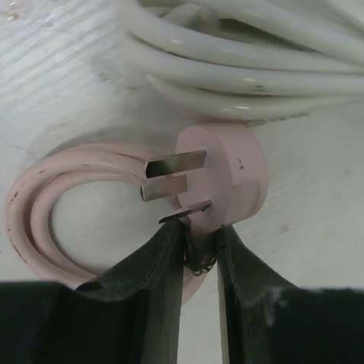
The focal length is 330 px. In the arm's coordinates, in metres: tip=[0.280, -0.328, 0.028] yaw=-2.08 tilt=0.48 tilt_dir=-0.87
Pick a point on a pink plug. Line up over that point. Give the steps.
Pink plug: pixel (225, 177)
Going straight down, the gripper lands at: (200, 223)
Gap right in the picture: about 0.007 m
Gap up in the picture: about 0.031 m
Picture right, in the arm's axes = (cos(yaw), sin(yaw)) = (cos(-2.08), sin(-2.08)) = (-0.487, -0.873)
Picture up, in the arm's axes = (-sin(yaw), cos(yaw)) = (0.873, -0.487)
Move = gap right * picture right + gap up * picture up = 0.007 * (-0.487, -0.873) + 0.031 * (0.873, -0.487) = (0.024, -0.021) m
New position = tip + move = (0.280, -0.328) + (0.024, -0.021) = (0.304, -0.349) m
Distance to move = sqrt(0.024^2 + (-0.021)^2) = 0.032 m
Already lined up (within 0.02 m)? 0.032 >= 0.02, so no
